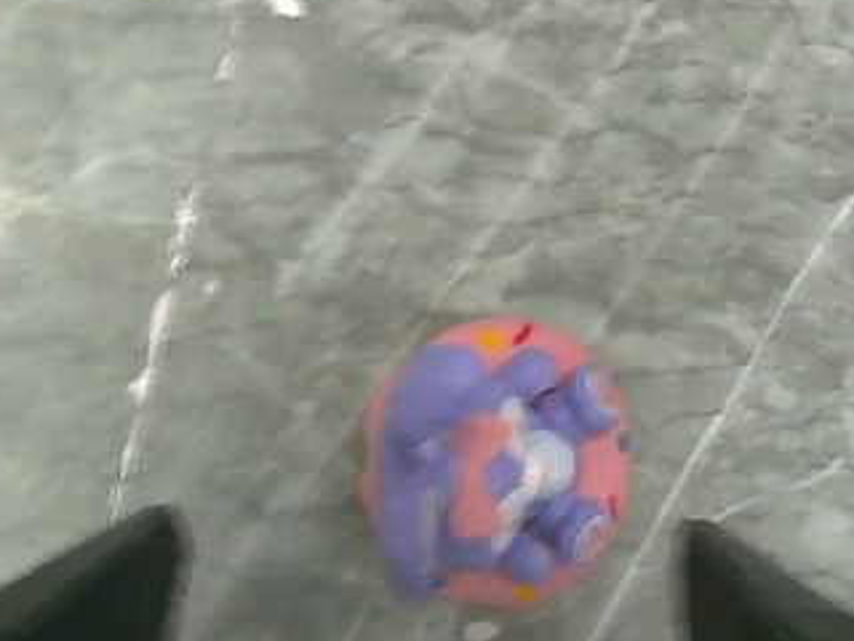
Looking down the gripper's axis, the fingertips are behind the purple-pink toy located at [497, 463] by 31 millimetres.
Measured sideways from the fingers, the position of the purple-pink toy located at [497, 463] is 11 millimetres to the right.
